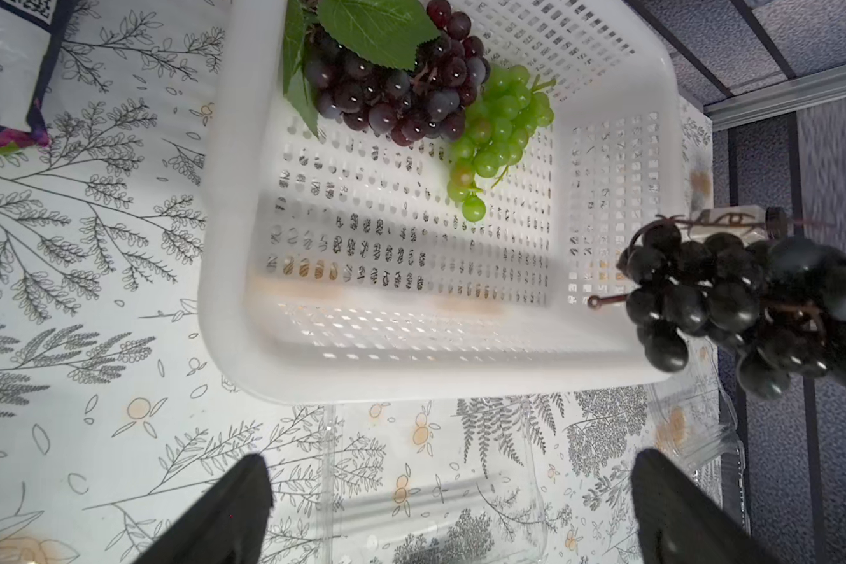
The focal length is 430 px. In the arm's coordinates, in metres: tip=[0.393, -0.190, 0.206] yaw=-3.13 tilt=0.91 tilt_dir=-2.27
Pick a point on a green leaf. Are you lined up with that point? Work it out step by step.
Green leaf: at (369, 9)
Going straight down, the gripper lands at: (302, 406)
Gap right in the image ≈ 0.042 m
Gap up in the image ≈ 0.188 m
Image right, in the arm's axes = (cos(yaw), sin(yaw)) = (cos(-3.13), sin(-3.13)) = (-1.000, -0.012)
Image up, in the arm's axes = (-sin(yaw), cos(yaw)) = (0.012, -1.000)
Move = gap right × image right + gap up × image up = 0.042 × (-1.000, -0.012) + 0.188 × (0.012, -1.000) = (-0.040, -0.189) m
Target = tip + move = (0.393, -0.190) + (-0.040, -0.189) = (0.353, -0.379) m
Distance to move = √((-0.040)² + (-0.189)²) = 0.193 m
Lined up (within 0.02 m)? 0.193 ≥ 0.02, so no
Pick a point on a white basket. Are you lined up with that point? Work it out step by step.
White basket: at (437, 309)
Going straight down, the gripper lands at: (302, 406)
Gap right in the image ≈ 0.138 m
Gap up in the image ≈ 0.031 m
Image right, in the arm's axes = (cos(yaw), sin(yaw)) = (cos(-3.13), sin(-3.13)) = (-1.000, -0.012)
Image up, in the arm's axes = (-sin(yaw), cos(yaw)) = (0.012, -1.000)
Move = gap right × image right + gap up × image up = 0.138 × (-1.000, -0.012) + 0.031 × (0.012, -1.000) = (-0.138, -0.033) m
Target = tip + move = (0.393, -0.190) + (-0.138, -0.033) = (0.255, -0.223) m
Distance to move = √((-0.138)² + (-0.033)²) = 0.142 m
Lined up (within 0.02 m)? 0.142 ≥ 0.02, so no
